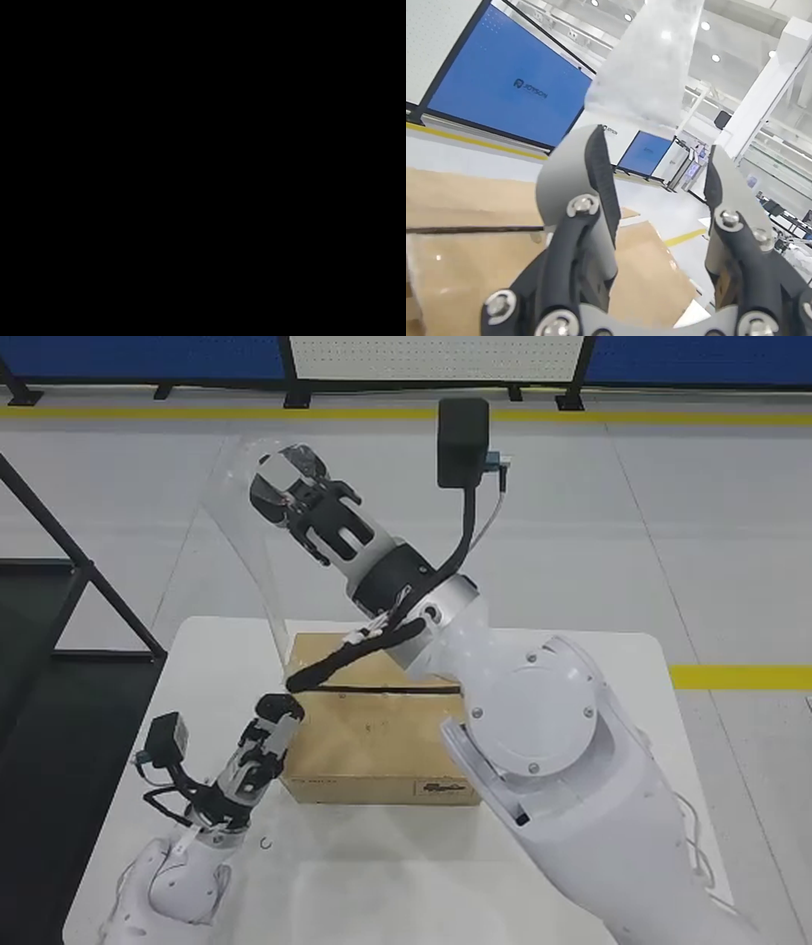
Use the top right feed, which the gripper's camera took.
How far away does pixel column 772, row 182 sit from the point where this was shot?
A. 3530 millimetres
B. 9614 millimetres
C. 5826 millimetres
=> C. 5826 millimetres
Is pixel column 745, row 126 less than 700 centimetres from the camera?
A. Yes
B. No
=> A. Yes
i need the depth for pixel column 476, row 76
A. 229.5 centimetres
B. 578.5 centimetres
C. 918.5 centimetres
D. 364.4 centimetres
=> A. 229.5 centimetres
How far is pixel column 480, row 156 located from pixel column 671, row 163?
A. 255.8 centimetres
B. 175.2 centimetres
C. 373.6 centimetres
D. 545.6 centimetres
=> C. 373.6 centimetres
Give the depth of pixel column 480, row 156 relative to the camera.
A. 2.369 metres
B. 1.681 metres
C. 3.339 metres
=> A. 2.369 metres
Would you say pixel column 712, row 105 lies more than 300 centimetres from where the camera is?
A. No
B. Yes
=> B. Yes
